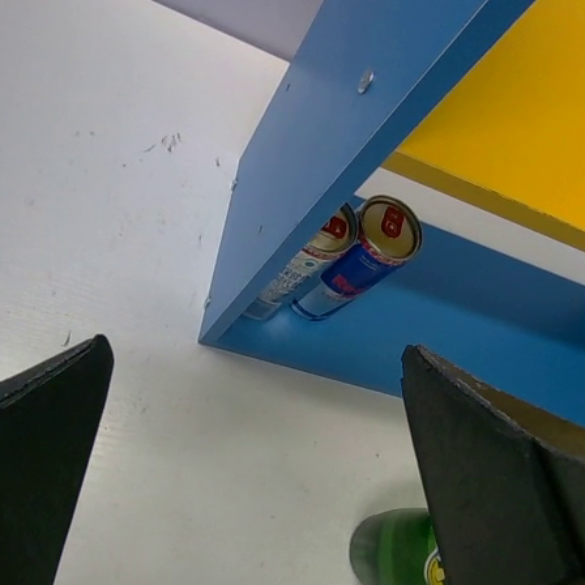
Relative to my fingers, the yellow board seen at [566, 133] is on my right.
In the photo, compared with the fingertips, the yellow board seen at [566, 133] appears higher.
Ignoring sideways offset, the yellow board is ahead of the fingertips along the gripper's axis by 0.137 m.
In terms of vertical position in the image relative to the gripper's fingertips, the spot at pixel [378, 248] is further up.
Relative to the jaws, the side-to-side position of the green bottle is 0.090 m right.
